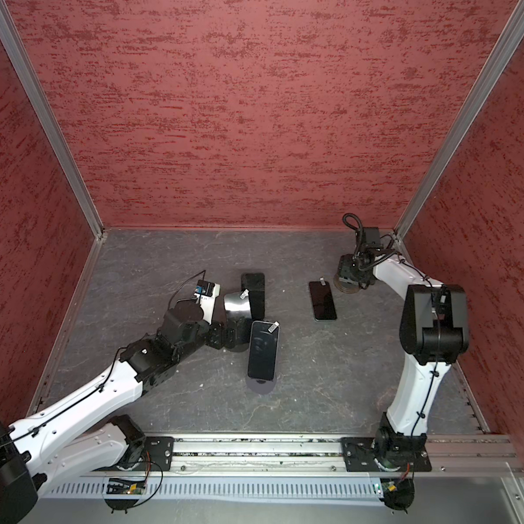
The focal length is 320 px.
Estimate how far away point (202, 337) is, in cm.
66.2
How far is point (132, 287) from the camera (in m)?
1.07
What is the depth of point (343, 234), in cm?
123.8
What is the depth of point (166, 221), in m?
1.24
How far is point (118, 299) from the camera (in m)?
1.04
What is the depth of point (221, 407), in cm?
83.0
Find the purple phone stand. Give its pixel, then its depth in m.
(261, 386), 0.860 m
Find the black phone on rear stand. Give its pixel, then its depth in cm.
(256, 283), 93.8 cm
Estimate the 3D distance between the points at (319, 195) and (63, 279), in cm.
91.7
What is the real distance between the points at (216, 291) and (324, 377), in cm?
42.8
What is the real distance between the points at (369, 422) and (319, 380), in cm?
15.3
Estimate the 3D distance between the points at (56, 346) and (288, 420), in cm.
73.3
